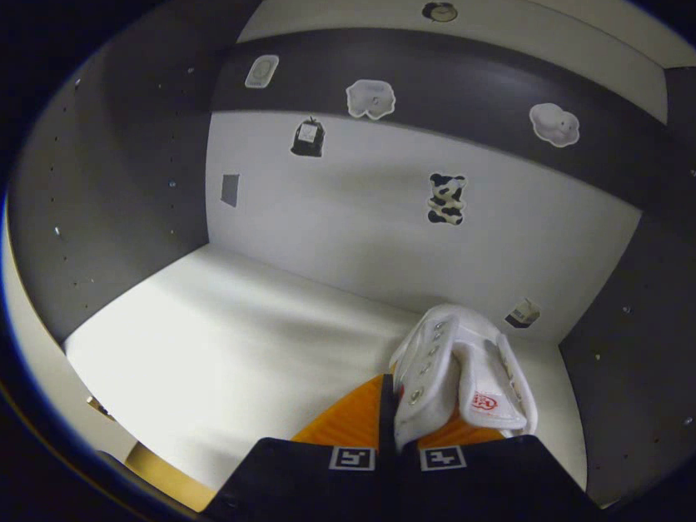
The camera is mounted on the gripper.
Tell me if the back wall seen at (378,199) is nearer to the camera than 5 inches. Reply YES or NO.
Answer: NO
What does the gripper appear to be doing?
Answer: It seems to be picking up or placing a white shoe-like item.
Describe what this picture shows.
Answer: A wide-angle view shows a gripper with orange fingers at a white shoe-like item with a red mark, inside a white and grey enclosure decorated with stickers.
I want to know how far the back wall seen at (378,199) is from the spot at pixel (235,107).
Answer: approximately 8.5 inches
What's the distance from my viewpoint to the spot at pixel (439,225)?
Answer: approximately 9.1 inches
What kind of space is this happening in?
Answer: It is a box-like space with a plain white floor, dark grey side walls and a pale back wall with stickers on it.
